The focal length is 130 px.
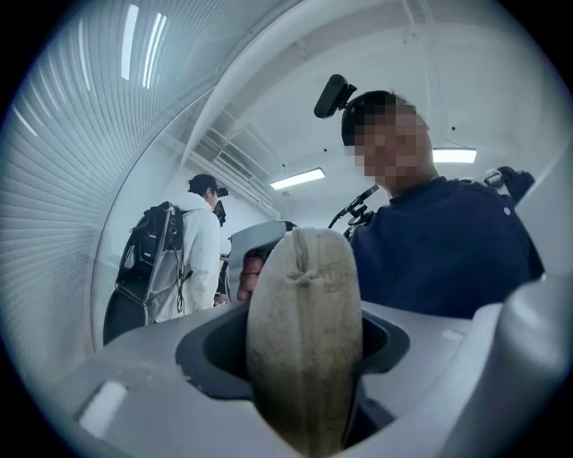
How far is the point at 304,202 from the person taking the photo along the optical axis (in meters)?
3.944

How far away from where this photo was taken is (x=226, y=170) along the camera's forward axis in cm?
263.3

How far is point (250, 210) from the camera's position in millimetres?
3921

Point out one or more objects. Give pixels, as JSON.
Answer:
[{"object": "backpack", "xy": [144, 249]}, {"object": "case", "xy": [304, 341]}]

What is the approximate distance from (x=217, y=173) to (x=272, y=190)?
5.111 ft

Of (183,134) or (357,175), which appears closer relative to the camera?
(183,134)

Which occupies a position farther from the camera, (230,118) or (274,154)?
(274,154)

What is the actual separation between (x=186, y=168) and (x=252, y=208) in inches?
81.31

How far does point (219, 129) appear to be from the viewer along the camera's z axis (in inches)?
87.40

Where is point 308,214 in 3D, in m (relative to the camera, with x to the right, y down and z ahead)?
(0.526, -0.517, 3.789)

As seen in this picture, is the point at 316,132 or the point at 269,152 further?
the point at 269,152

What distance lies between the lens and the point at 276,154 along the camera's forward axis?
2.669 metres

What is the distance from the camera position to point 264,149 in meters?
2.602

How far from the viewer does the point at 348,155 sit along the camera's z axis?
2.195 metres

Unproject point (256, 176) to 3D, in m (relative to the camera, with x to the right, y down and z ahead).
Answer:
(-0.885, -1.479, 3.359)

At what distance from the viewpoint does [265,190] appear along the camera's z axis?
3.564 metres

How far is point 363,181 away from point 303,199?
1.844 meters

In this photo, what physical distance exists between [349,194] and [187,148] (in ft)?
11.467
